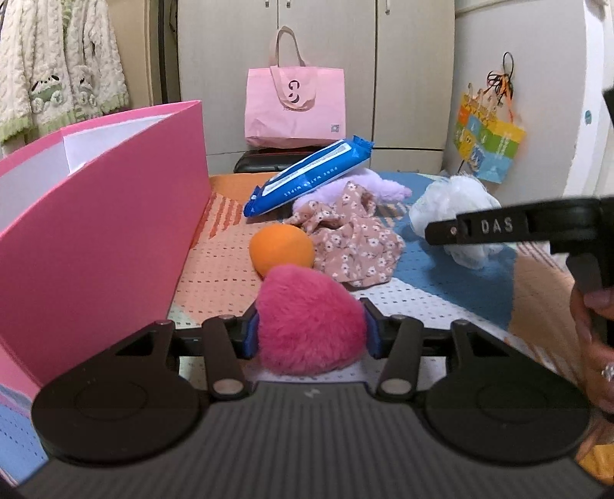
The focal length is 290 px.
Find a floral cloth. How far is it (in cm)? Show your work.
Position in the image: (357, 250)
Opposite edges: (324, 204), (378, 283)
Apparent span = √((378 − 324)² + (283 − 204)²) = 96 px
Physical span ≈ 6.9 cm
Depth = focal length × physical span ÷ apparent span = 290 × 6.9 ÷ 96 = 20.8 cm
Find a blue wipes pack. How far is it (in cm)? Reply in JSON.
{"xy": [335, 160], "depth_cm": 24.3}
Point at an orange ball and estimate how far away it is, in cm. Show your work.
Position in the image: (276, 245)
Opposite edges: (250, 254), (311, 242)
Apparent span = √((311 − 250)² + (254 − 242)²) = 62 px
Physical span ≈ 4.2 cm
Depth = focal length × physical span ÷ apparent span = 290 × 4.2 ÷ 62 = 19.6 cm
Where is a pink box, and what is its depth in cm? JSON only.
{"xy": [103, 201], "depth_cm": 9.7}
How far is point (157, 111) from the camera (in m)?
0.26
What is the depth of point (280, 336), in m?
0.12
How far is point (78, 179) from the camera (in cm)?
7.8
